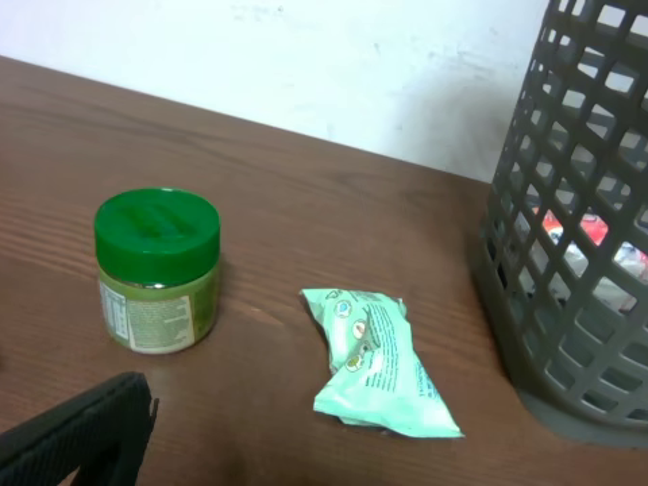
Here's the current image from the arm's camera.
### Kindly provide the distance between point (x=281, y=392) and point (x=89, y=115). Measure in inches. Leave out the unit.
16.7

### Kindly provide the distance between point (x=239, y=332) and point (x=587, y=91). Measure in inches. Leave out the unit.
10.4

### Kindly provide the distance between point (x=288, y=452) and point (x=517, y=326). Measure in inches. Leave out the unit.
6.8

### please estimate depth for point (x=239, y=332)
Measure in inches. Leave out the unit.
12.1

